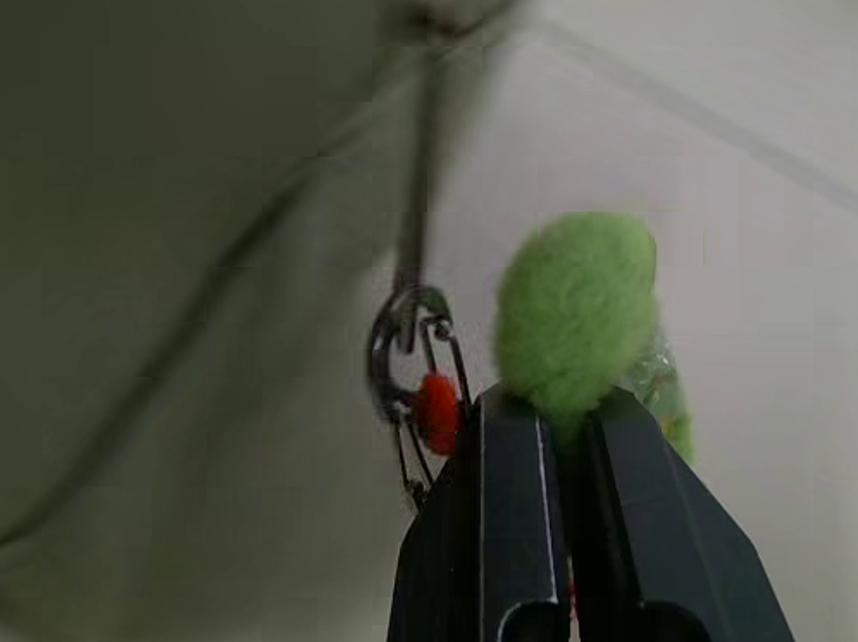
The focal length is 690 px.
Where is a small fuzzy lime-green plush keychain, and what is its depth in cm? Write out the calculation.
Position in the image: (571, 315)
Endpoints: (513, 258), (640, 356)
Size in the image = √((640 − 513)² + (356 − 258)²) = 160 px
Physical size ≈ 2.1 cm
Depth = focal length × physical size ÷ size in the image = 690 × 2.1 ÷ 160 = 9.1 cm
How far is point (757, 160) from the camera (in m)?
0.24
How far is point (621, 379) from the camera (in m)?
0.09
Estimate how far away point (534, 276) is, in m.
0.09
